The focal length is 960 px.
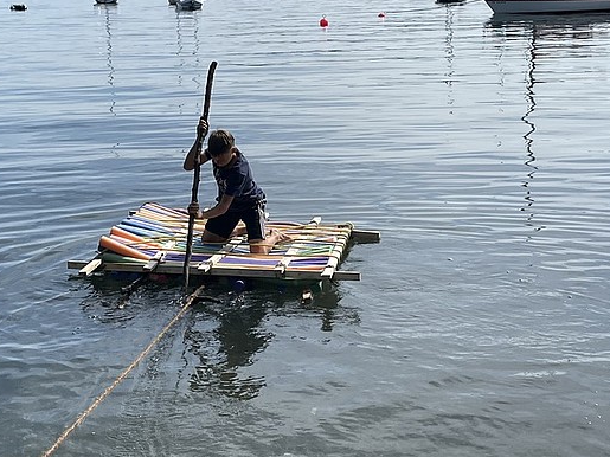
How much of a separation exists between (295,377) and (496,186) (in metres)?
8.70

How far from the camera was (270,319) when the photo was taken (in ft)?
34.7

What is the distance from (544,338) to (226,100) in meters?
21.3

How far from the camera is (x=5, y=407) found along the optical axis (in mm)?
8457

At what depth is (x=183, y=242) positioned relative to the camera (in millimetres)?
12338

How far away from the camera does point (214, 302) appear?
10.9 m

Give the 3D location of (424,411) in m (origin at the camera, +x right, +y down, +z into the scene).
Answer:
(1.04, 1.59, 8.35)

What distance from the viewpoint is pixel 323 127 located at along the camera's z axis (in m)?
24.0

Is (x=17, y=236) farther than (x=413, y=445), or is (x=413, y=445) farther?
(x=17, y=236)

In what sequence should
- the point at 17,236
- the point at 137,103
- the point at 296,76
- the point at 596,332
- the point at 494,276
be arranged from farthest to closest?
the point at 296,76
the point at 137,103
the point at 17,236
the point at 494,276
the point at 596,332

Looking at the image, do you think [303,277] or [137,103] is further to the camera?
[137,103]

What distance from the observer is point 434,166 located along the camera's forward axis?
18.7m

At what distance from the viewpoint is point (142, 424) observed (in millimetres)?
8161

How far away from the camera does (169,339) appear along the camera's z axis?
1000 cm

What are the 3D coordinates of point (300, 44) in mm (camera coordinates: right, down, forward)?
(-271, -10114, 53029)

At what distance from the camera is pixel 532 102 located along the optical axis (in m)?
27.6

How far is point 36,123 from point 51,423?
726 inches

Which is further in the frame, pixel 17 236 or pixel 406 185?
pixel 406 185

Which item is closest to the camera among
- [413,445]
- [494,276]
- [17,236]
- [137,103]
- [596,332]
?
[413,445]

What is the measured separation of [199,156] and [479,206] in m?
5.67

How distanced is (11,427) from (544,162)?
1327 centimetres

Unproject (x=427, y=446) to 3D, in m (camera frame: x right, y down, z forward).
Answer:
(0.98, 1.77, 7.75)

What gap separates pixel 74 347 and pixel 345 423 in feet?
10.5
